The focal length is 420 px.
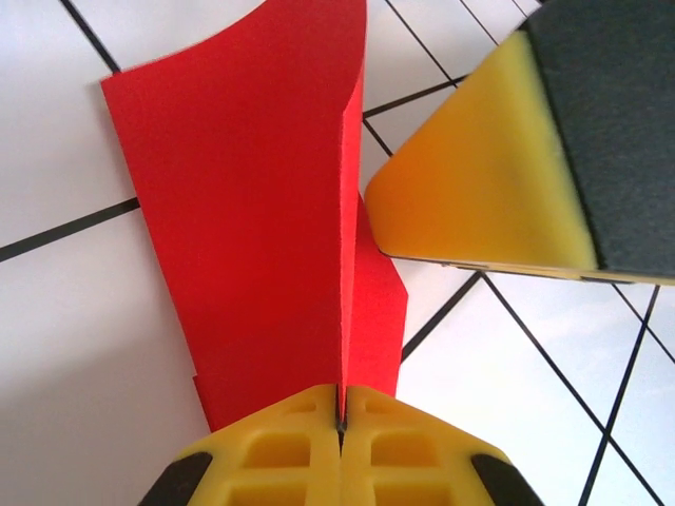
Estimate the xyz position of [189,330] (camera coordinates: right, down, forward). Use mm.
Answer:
(-46, 24, 131)

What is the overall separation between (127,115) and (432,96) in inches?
7.11

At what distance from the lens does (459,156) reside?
0.07m

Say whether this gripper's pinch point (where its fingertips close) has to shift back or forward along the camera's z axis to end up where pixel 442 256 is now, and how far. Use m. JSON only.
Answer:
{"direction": "back", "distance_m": 0.022}

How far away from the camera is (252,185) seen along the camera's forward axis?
6.17 inches

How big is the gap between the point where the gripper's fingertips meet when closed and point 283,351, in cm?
4.8

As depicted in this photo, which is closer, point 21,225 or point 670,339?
point 21,225

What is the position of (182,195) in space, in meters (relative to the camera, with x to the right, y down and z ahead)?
(-0.054, -0.021, 0.146)

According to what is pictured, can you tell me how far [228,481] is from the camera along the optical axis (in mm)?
58

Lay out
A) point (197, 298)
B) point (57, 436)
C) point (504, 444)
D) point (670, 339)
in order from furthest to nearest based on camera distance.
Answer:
1. point (670, 339)
2. point (504, 444)
3. point (197, 298)
4. point (57, 436)

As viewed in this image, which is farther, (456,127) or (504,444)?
(504,444)

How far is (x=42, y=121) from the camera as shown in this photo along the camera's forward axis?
13.6cm

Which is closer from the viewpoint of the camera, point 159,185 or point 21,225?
point 21,225

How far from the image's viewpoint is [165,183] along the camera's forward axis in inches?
5.73

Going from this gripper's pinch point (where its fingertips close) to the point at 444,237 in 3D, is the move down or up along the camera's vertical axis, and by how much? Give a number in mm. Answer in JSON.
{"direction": "up", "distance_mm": 37}

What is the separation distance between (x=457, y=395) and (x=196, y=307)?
10.9 centimetres

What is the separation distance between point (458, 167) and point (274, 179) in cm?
10.3

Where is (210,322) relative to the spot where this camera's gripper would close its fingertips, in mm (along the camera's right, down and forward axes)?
(-42, -13, 40)

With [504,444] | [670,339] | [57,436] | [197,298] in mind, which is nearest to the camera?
[57,436]

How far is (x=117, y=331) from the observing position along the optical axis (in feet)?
0.40

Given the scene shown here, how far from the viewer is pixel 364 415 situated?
0.252 ft

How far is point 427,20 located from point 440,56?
3.6 cm

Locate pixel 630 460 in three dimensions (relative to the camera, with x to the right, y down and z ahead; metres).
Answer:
(0.145, 0.101, 0.204)

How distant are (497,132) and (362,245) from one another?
0.11 m

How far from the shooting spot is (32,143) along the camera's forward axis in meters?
0.13

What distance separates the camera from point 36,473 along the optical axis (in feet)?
0.33
